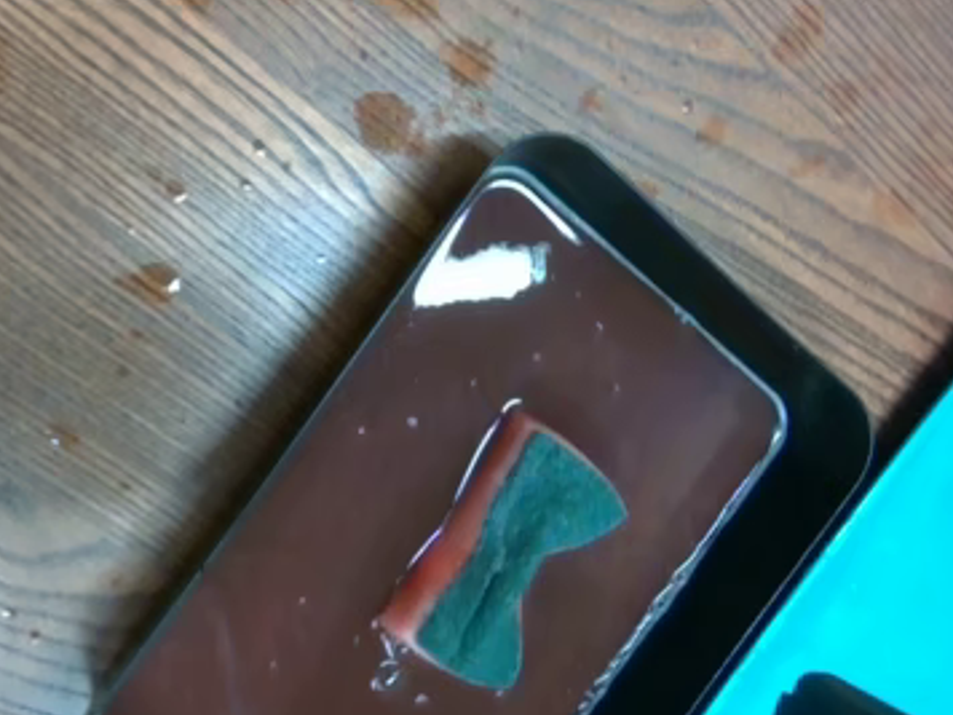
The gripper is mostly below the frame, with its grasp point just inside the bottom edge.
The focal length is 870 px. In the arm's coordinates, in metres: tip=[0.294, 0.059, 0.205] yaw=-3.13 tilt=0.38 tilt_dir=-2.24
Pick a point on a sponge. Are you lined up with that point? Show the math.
Sponge: at (542, 507)
Going straight down, the gripper lands at: (201, 400)
Gap right in the picture ~ 0.116 m
Gap up in the picture ~ -0.036 m
Picture right, in the arm's axes = (cos(yaw), sin(yaw)) = (cos(-3.13), sin(-3.13)) = (-1.000, -0.012)
Picture up, in the arm's axes = (-sin(yaw), cos(yaw)) = (0.012, -1.000)
Move = gap right * picture right + gap up * picture up = 0.116 * (-1.000, -0.012) + (-0.036) * (0.012, -1.000) = (-0.116, 0.035) m
Goal = tip + move = (0.294, 0.059) + (-0.116, 0.035) = (0.178, 0.094) m
Distance to move = sqrt((-0.116)**2 + 0.035**2) = 0.121 m
Lined up (within 0.02 m)? 0.121 >= 0.02, so no
